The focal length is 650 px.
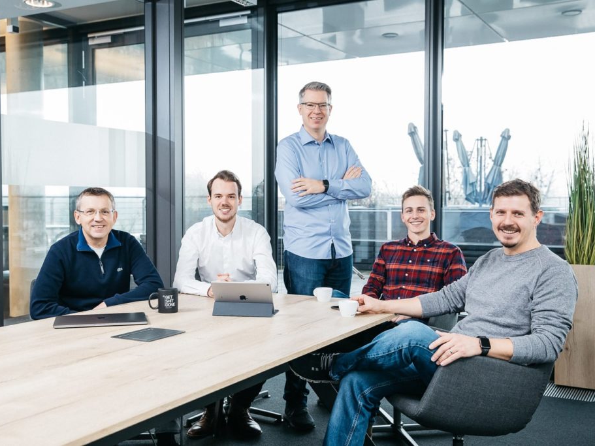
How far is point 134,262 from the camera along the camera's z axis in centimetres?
320

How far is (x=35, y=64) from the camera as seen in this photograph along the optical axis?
3.84 meters

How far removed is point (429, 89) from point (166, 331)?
10.5 feet

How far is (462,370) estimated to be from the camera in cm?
208

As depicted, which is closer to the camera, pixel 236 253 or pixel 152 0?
pixel 236 253

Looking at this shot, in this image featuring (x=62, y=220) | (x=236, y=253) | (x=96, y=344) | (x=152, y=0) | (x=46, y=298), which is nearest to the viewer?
(x=96, y=344)

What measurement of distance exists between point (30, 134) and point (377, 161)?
254 centimetres

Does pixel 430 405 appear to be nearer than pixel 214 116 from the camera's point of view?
Yes

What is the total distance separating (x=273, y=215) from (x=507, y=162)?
6.34 feet

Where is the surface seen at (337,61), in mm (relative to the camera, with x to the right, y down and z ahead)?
(325, -1296, 5202)

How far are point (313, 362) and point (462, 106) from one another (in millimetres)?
2895

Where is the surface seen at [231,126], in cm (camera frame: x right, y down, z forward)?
(-53, -78, 523)

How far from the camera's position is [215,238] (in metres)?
3.36

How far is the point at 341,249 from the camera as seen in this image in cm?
378

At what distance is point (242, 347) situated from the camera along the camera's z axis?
80.7 inches

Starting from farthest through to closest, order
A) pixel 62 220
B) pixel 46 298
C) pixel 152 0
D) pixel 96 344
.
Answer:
pixel 152 0 → pixel 62 220 → pixel 46 298 → pixel 96 344

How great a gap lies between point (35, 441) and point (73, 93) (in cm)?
325

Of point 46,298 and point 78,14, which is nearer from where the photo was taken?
point 46,298

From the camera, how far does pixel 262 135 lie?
5.44 meters

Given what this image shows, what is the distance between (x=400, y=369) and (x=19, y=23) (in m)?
2.98

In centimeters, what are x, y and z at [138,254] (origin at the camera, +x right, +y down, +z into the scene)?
(-79, 16, 321)

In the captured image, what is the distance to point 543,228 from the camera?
4509 mm

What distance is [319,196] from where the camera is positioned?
12.2 feet
